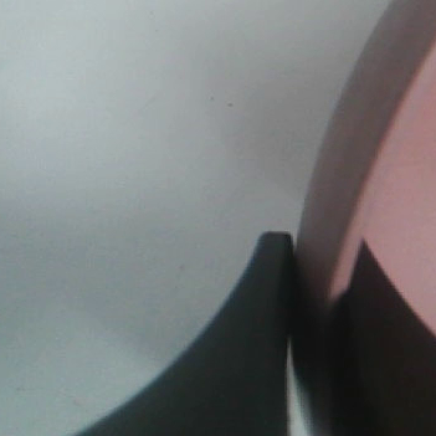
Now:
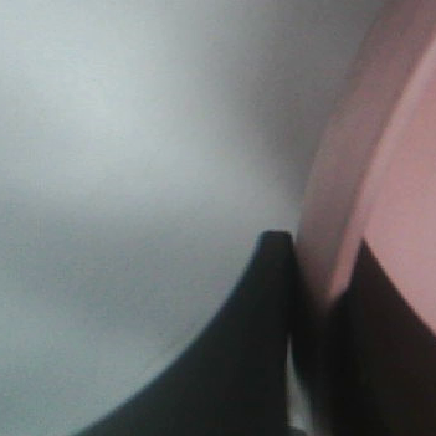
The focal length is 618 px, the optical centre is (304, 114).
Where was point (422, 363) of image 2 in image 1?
on the gripper
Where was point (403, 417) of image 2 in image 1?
on the gripper
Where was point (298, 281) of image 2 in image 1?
on the gripper
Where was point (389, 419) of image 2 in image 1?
on the gripper
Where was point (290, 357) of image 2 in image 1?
on the gripper
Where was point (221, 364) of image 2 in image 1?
on the gripper
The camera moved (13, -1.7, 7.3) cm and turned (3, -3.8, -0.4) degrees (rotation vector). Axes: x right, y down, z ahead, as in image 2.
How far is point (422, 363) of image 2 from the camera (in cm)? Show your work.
Match in image 1: it moves with the camera, so can't triangulate
Depth by eye: about 7.5 cm
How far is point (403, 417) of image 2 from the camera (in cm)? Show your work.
Match in image 1: it moves with the camera, so can't triangulate
Depth by eye: about 6.3 cm
